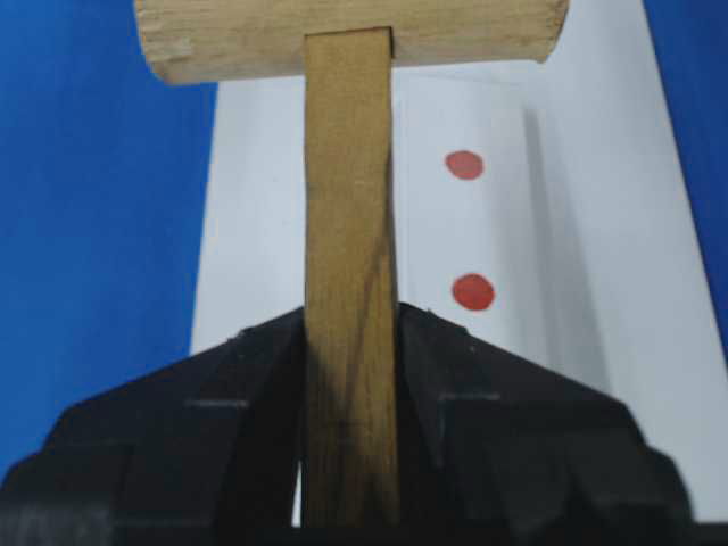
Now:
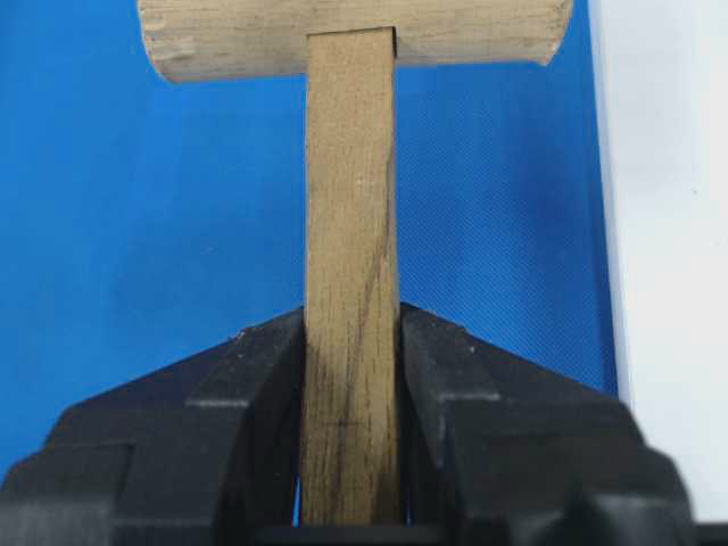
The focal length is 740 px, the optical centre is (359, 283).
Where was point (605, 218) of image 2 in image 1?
[204, 218]
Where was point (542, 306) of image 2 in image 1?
[141, 284]
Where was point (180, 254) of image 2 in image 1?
out of view
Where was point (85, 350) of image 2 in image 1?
out of view
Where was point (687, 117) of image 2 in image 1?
[280, 142]
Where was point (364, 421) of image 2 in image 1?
moved
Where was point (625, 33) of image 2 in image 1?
hidden
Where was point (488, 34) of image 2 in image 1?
moved
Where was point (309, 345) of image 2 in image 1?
moved
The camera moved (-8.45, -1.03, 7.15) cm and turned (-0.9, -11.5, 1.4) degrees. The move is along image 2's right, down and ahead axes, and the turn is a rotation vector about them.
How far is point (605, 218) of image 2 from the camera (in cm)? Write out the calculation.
In image 1: (204, 218)
Lens distortion: small
With the camera's turn undone = (204, 218) rotated by (0.9, 11.5, -1.4) degrees = (353, 210)
Disparity in x = 353 - 605 = -252 px
Pixels from centre = 353 - 359 = -6 px
Depth = (focal length × move right - pixels from centre × move ahead) / disparity = (740 × (-8.45) - (-6) × 7.15) / (-252) = (-6253 - (-42.9)) / (-252) = -6210.1 / (-252) = 24.6 cm
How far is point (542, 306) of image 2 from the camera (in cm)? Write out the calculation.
In image 1: (141, 284)
Lens distortion: small
With the camera's turn undone = (141, 284) rotated by (0.9, 11.5, -1.4) degrees = (295, 276)
Disparity in x = 295 - 542 = -247 px
Pixels from centre = 295 - 359 = -64 px
Depth = (focal length × move right - pixels from centre × move ahead) / disparity = (740 × (-8.45) - (-64) × 7.15) / (-247) = (-6253 - (-457.6)) / (-247) = -5795.4 / (-247) = 23.5 cm
